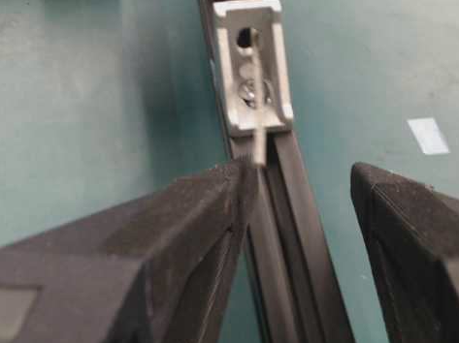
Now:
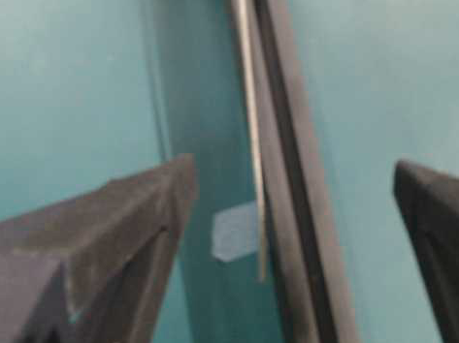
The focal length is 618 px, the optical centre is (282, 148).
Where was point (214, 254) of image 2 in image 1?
out of view
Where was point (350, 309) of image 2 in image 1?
out of view
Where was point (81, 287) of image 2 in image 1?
on the gripper
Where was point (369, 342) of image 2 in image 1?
out of view
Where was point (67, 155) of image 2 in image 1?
out of view
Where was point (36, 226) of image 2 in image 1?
on the gripper
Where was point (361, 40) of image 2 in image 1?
hidden
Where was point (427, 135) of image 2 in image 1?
out of view
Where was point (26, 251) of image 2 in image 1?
on the gripper
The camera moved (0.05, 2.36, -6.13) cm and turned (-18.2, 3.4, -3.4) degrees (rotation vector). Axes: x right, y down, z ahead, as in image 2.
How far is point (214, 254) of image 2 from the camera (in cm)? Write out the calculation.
In image 1: out of view, so can't triangulate
Depth ≈ 22.0 cm
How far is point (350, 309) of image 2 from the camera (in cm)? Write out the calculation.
In image 1: out of view, so can't triangulate
Depth ≈ 18.8 cm
